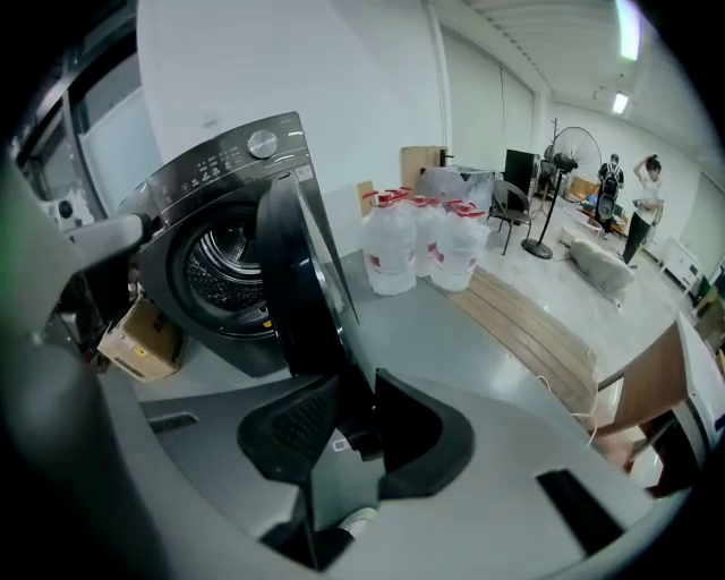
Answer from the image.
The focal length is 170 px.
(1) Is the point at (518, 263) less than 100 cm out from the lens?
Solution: No.
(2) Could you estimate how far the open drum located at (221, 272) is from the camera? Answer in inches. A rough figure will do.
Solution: Close to 29 in.
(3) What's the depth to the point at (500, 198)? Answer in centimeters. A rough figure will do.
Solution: Approximately 154 cm.
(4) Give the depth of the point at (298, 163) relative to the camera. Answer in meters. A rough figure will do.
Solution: Close to 0.35 m.
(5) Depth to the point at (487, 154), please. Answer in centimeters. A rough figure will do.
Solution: The camera is 188 cm from the point at (487, 154).
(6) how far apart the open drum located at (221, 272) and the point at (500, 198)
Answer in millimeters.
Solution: Looks like 2653 mm.
